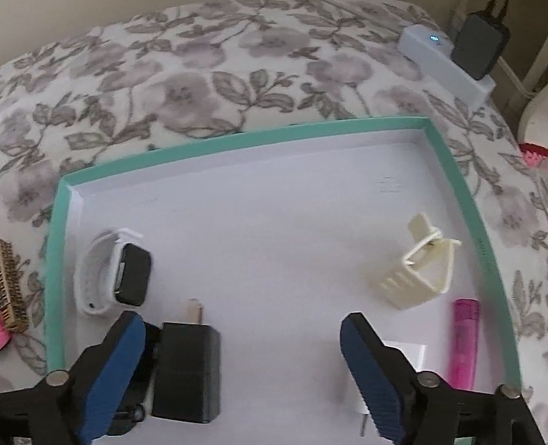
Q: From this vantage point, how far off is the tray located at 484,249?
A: The range from the camera to the tray located at 484,249 is 0.186 meters.
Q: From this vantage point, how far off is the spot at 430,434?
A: The range from the camera to the spot at 430,434 is 0.051 meters.
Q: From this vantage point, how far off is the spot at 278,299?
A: The range from the camera to the spot at 278,299 is 0.194 meters.
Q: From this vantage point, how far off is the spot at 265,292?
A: The range from the camera to the spot at 265,292 is 0.196 meters.
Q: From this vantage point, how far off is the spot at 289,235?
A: The range from the camera to the spot at 289,235 is 0.212 meters.
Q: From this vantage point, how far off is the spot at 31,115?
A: The range from the camera to the spot at 31,115 is 0.269 meters.
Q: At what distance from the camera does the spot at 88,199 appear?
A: In camera coordinates, the spot at 88,199 has a depth of 0.222 meters.
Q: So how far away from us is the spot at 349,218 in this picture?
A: The photo places the spot at 349,218 at a depth of 0.218 meters.
